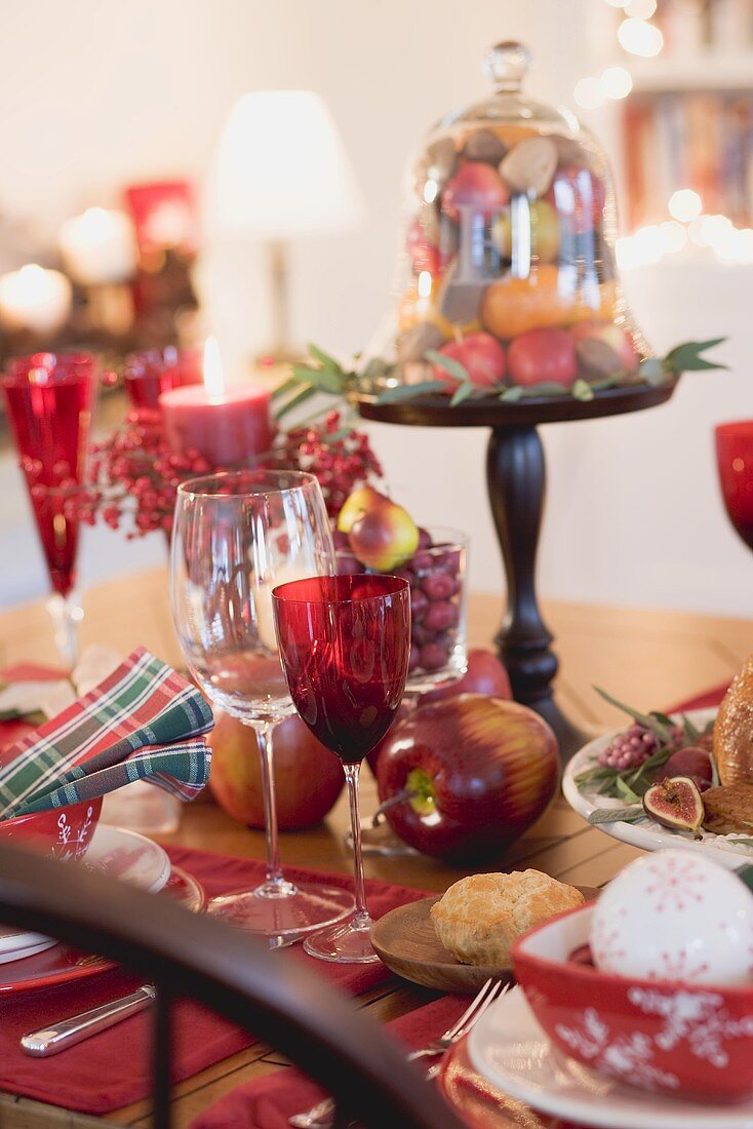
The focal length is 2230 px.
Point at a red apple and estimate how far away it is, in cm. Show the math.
Position in the image: (468, 776)
Endpoints: (386, 812), (555, 740)
Size in pixels = √((555 - 386)² + (812 - 740)²) = 184 px
Real size ≈ 9.8 cm
Depth = focal length × real size / size in pixels = 2230 × 9.8 / 184 = 118.8 cm
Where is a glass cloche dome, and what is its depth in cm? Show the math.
Position in the image: (507, 252)
Endpoints: (501, 388), (514, 43)
Size in pixels = √((514 - 501)² + (388 - 43)²) = 345 px
Real size ≈ 21.1 cm
Depth = focal length × real size / size in pixels = 2230 × 21.1 / 345 = 136.4 cm
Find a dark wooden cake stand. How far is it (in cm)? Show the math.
Position in the image: (520, 514)
Endpoints: (510, 405), (564, 757)
Size in pixels = √((564 - 510)² + (757 - 405)²) = 356 px
Real size ≈ 22.3 cm
Depth = focal length × real size / size in pixels = 2230 × 22.3 / 356 = 139.7 cm
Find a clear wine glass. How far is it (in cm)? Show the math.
Position in the image: (245, 648)
Endpoints: (235, 472), (279, 939)
Size in pixels = √((279 - 235)² + (939 - 472)²) = 469 px
Real size ≈ 23.9 cm
Depth = focal length × real size / size in pixels = 2230 × 23.9 / 469 = 113.6 cm
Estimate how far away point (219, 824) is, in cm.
128.7
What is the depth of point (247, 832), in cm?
127.5
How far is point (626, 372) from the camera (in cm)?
134.7
